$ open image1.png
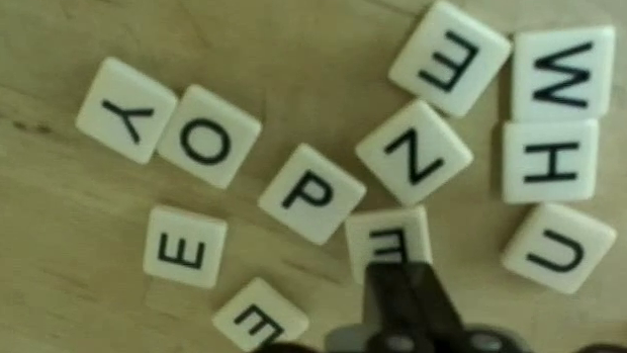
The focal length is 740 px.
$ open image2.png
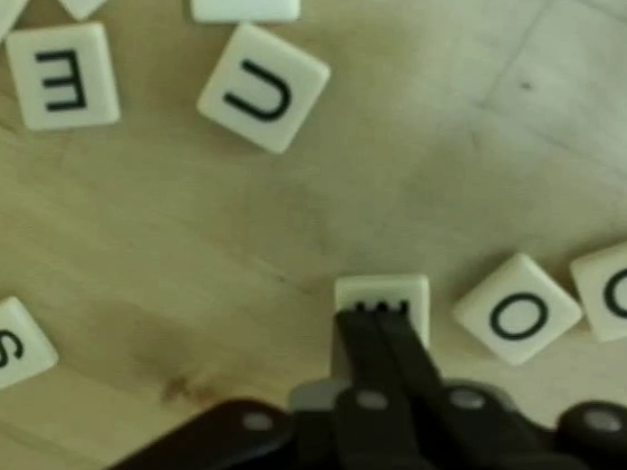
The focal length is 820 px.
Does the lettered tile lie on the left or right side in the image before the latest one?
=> Right.
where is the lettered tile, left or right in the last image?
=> Right.
